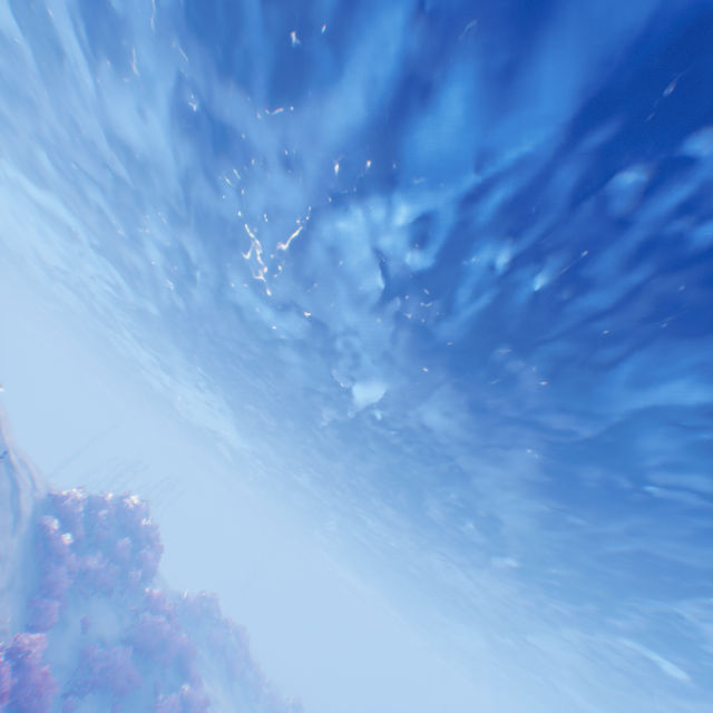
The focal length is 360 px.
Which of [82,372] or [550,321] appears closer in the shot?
[550,321]

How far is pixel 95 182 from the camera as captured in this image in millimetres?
16297

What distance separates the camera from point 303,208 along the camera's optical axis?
10570 mm

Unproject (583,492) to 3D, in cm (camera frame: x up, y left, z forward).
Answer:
(-461, -766, 1204)

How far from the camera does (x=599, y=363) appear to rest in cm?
866

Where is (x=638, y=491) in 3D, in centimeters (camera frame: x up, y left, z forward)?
(-405, -844, 1066)

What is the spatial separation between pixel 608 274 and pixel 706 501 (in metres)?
7.39

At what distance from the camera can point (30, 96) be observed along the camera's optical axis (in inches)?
574

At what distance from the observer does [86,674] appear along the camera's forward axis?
1045cm

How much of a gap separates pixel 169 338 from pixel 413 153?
2256 centimetres

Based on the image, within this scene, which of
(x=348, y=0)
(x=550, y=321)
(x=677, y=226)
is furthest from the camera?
(x=550, y=321)

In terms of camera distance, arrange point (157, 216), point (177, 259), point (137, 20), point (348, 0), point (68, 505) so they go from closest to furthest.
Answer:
point (348, 0) → point (137, 20) → point (68, 505) → point (157, 216) → point (177, 259)

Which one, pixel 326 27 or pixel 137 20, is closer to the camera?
pixel 326 27

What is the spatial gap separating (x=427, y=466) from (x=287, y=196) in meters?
12.8

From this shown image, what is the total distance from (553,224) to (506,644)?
35.3 m

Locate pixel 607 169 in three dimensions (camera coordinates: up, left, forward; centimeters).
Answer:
(325, -438, 621)

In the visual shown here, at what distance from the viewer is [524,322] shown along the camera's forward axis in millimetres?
9047

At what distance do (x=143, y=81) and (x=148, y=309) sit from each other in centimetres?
1551

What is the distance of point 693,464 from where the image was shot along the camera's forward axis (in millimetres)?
9055

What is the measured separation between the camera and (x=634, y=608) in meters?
15.0

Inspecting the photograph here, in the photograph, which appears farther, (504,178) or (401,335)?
(401,335)

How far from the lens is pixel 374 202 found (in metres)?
9.12

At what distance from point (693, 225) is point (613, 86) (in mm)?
2692
